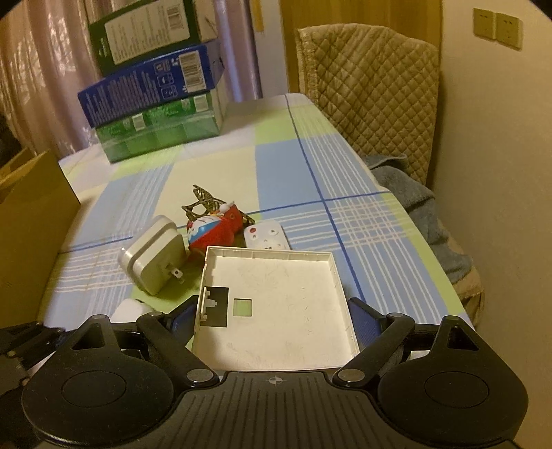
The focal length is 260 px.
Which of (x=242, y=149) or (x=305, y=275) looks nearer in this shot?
(x=305, y=275)

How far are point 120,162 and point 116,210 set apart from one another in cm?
19.4

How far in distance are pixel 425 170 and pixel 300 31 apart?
1.847 ft

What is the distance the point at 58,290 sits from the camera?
24.8 cm

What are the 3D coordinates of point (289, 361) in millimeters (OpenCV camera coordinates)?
(6, 58, 113)

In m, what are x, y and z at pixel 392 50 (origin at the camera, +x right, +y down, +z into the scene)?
(0.304, -0.490, 0.489)

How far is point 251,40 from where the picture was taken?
1.086m

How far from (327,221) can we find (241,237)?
95 millimetres

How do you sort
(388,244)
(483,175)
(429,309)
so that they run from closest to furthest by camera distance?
1. (429,309)
2. (388,244)
3. (483,175)

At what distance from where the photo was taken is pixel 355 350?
0.115 m

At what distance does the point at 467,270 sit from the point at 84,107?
0.959 metres

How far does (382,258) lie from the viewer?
0.234m

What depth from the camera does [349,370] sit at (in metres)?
0.058

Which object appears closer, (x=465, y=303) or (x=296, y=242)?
(x=296, y=242)

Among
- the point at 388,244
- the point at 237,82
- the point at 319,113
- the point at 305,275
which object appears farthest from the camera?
the point at 237,82

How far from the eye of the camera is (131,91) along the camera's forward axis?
366 millimetres

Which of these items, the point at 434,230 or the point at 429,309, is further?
the point at 434,230

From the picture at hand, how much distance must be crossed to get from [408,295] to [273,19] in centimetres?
76.2

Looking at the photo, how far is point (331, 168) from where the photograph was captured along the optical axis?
0.348 m

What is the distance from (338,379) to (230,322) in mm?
79

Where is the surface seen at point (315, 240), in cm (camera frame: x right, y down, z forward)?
(4.0, 0.2, 26.1)

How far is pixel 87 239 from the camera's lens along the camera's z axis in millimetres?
309

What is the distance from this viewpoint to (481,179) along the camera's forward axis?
56.1 cm
